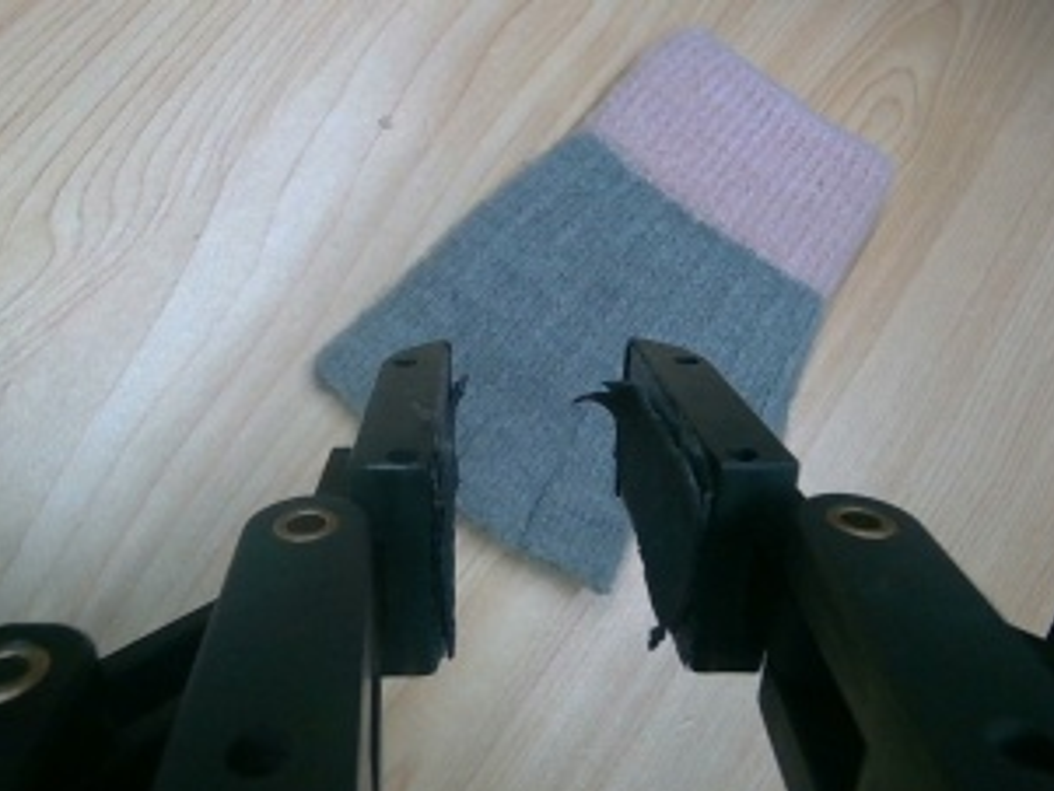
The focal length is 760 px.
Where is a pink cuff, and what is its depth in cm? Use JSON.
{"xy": [772, 176], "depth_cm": 22.7}
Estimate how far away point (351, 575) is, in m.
0.07
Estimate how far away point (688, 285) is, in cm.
21.2
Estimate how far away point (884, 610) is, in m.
0.06
